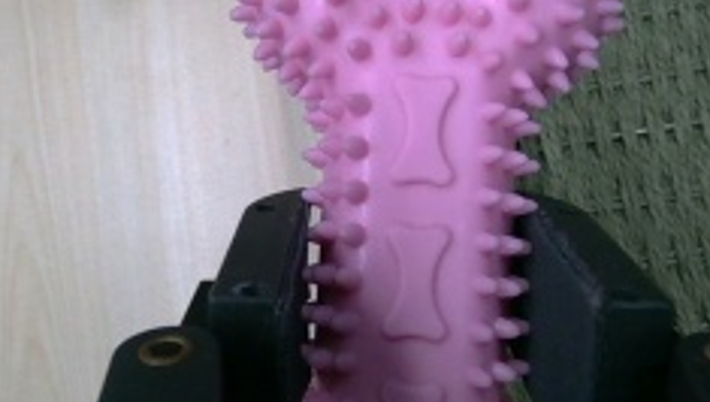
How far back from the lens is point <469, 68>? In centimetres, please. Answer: I'd say 8.0 cm.
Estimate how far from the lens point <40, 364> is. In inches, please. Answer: 11.2 in, roughly.
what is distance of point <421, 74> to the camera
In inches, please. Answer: The depth is 3.2 in.
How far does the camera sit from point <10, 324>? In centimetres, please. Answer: Roughly 28.9 cm from the viewpoint.
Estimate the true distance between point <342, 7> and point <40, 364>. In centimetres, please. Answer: My estimate is 26.1 cm.
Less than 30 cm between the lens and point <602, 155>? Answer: yes
